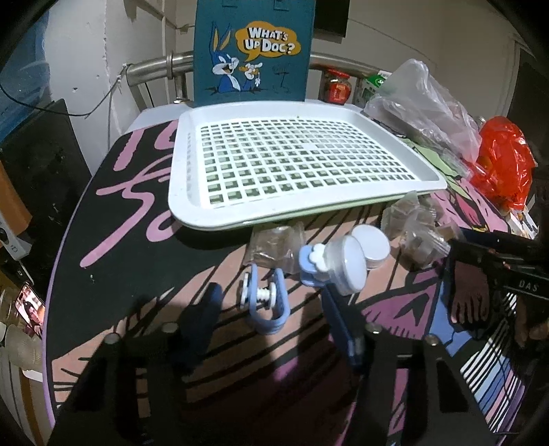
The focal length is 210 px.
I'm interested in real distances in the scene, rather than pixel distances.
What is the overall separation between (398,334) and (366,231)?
8.7cm

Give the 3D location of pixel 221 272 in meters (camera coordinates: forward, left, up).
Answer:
(0.141, 0.035, -0.028)

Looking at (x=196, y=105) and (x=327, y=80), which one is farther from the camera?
(x=327, y=80)

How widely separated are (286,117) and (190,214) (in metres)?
0.273

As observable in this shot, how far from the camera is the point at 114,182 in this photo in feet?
0.645

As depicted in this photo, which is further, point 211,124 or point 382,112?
point 382,112

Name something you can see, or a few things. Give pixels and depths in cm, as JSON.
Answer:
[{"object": "blue clip", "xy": [267, 326], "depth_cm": 10.3}, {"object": "white-capped jar", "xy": [346, 264], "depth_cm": 11.6}]

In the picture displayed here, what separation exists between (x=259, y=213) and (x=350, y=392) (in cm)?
12.5

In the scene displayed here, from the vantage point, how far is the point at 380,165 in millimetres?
241

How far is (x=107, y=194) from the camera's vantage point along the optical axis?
182 mm

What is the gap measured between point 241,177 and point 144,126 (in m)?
0.300

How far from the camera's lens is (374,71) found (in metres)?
0.477

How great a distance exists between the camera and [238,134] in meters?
0.263

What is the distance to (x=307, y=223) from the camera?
6.97 inches

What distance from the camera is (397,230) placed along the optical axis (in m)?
0.162

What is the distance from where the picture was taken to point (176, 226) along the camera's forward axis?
0.535 feet

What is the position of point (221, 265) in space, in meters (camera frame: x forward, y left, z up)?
(0.145, 0.036, -0.023)
